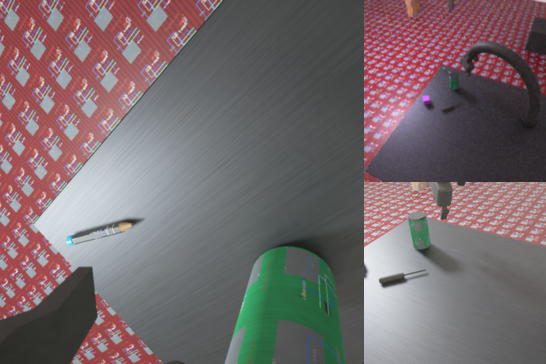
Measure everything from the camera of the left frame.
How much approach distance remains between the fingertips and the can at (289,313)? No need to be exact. 5 centimeters in the pointing direction.
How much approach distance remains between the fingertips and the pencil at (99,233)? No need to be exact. 16 centimeters in the pointing direction.
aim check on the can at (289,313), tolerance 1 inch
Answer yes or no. No.
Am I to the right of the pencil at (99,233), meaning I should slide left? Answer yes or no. Yes.
